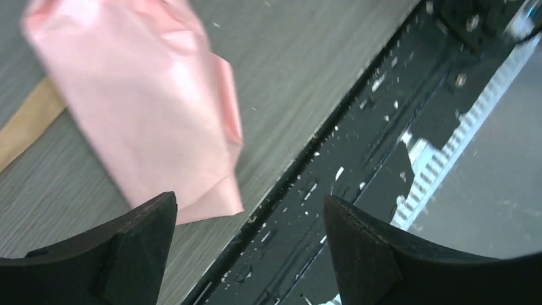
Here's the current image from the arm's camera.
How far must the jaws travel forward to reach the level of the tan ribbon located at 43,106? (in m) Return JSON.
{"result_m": 0.097}
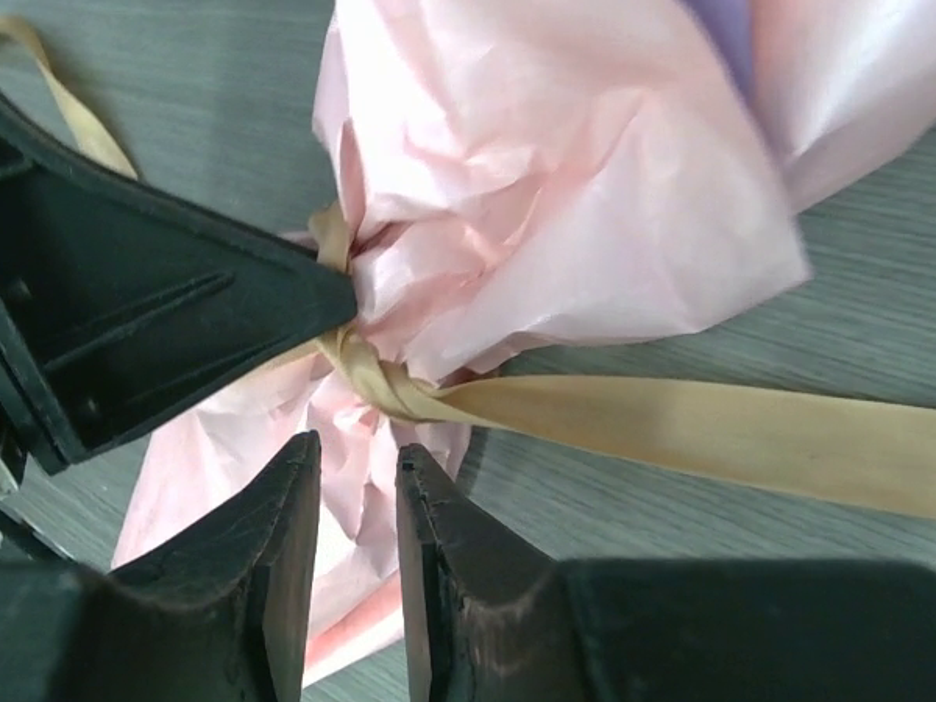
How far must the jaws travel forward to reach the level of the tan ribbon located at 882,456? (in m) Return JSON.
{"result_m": 0.008}
